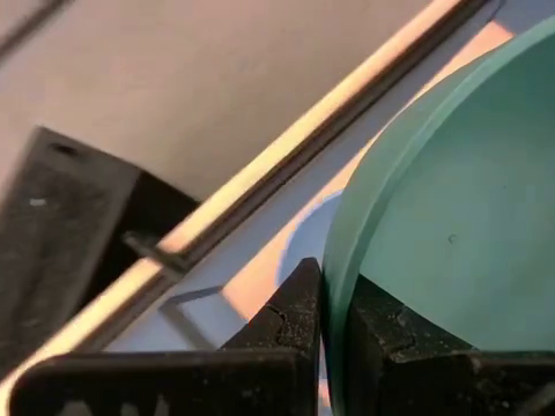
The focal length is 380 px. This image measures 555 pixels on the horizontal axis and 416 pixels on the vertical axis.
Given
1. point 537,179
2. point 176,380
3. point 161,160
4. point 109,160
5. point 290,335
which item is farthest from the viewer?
point 161,160

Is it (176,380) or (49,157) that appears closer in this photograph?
(176,380)

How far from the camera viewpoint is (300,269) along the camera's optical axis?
9.7cm

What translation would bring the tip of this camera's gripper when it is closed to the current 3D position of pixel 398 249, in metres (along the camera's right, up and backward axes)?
(0.026, 0.007, -0.011)

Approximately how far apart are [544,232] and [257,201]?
0.991 feet

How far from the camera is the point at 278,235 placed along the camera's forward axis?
0.368m

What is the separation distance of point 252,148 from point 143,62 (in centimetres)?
53.2

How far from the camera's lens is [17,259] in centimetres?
70.1

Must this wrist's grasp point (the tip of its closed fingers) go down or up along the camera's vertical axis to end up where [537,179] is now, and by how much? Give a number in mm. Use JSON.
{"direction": "up", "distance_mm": 30}

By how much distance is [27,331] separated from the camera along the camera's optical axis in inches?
26.53

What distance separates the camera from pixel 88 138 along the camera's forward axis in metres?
1.325

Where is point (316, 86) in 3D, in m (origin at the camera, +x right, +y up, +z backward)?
(0.132, 0.412, -1.266)

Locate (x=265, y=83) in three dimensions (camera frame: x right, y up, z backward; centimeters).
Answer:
(-4.1, 42.6, -128.9)

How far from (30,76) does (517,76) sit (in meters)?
1.695

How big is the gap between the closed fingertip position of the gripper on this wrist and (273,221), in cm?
30.1

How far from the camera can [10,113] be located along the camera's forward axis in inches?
54.72

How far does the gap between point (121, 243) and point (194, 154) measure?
1.951 feet

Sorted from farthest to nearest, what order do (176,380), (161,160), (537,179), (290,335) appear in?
(161,160) > (537,179) > (290,335) > (176,380)

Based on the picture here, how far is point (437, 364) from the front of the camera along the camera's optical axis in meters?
0.042

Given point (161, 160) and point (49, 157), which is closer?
point (49, 157)

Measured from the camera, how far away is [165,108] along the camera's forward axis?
1311 mm

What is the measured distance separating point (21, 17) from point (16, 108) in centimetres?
37.4

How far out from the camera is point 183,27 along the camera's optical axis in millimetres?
1371

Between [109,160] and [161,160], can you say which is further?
[161,160]

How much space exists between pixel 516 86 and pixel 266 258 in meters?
0.284

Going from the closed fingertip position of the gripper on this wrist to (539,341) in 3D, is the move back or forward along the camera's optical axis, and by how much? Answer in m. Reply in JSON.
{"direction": "forward", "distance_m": 0.029}

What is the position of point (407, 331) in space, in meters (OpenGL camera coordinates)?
(0.023, -0.021, -0.064)
